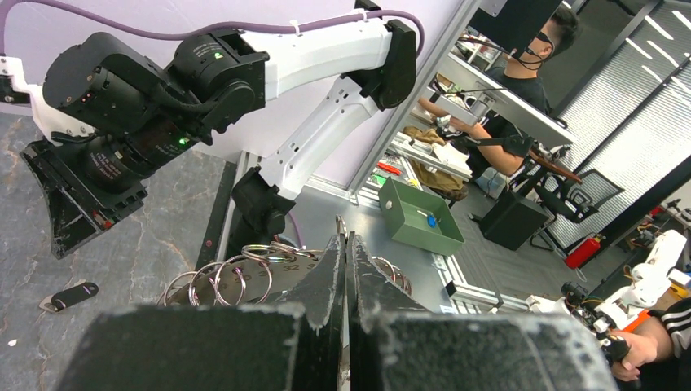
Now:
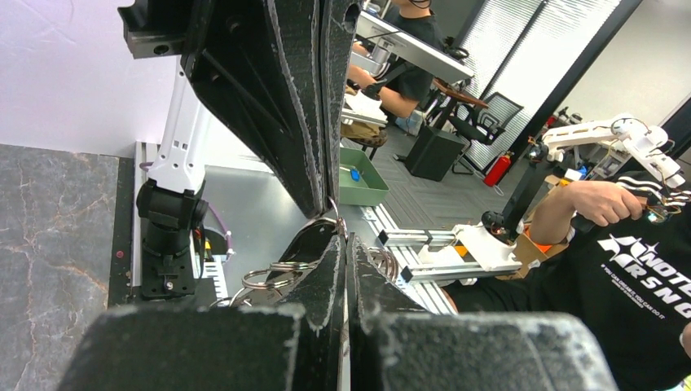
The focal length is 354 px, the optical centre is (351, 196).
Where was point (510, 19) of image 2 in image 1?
[620, 96]
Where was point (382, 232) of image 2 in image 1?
[450, 283]
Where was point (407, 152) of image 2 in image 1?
[483, 214]
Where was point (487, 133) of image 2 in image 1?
[576, 210]
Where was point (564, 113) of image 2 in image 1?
[674, 206]
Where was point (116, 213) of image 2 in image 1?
[213, 207]
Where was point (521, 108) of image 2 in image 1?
[621, 191]
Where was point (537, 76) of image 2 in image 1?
[645, 160]
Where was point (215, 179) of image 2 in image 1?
[301, 196]
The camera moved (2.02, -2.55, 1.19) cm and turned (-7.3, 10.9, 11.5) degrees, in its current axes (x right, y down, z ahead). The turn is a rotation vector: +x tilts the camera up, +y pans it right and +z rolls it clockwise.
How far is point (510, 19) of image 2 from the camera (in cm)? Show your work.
In image 1: (620, 96)
Lens distortion: small
With the camera's turn undone = (620, 96) rotated by (7.3, -10.9, -11.5) degrees = (510, 17)
Parallax in y = 17 - 19 = -2 px, too small to triangulate
Estimated depth ≈ 408.0 cm
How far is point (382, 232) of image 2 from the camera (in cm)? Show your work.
In image 1: (450, 283)
Lens distortion: small
With the camera's turn undone = (450, 283) rotated by (7.3, -10.9, -11.5) degrees = (389, 221)
Parallax in y = 221 - 232 = -11 px
Pixels from centre = 221 - 196 = 25 px
Depth = (focal length · move down - pixels from centre · move ahead) / parallax = (354 · (-2.55) - 25 · 1.19) / (-11) = (-902.7 - 29.75) / (-11) = -932.45 / (-11) = 84.8 cm
